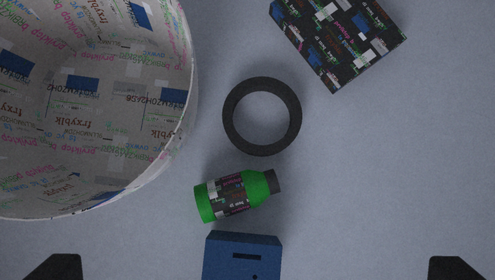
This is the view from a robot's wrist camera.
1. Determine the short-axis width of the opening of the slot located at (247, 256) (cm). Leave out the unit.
0.5
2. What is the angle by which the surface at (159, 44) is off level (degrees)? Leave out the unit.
76
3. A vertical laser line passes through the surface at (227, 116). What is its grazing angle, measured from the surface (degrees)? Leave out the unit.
90
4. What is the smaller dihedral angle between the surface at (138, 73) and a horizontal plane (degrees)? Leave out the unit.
0
